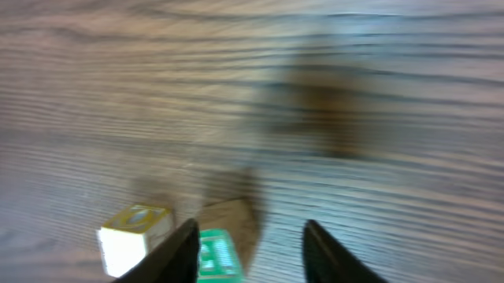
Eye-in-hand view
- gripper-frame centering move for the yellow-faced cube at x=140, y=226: 6cm left, 3cm down
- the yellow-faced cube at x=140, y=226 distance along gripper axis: 4cm
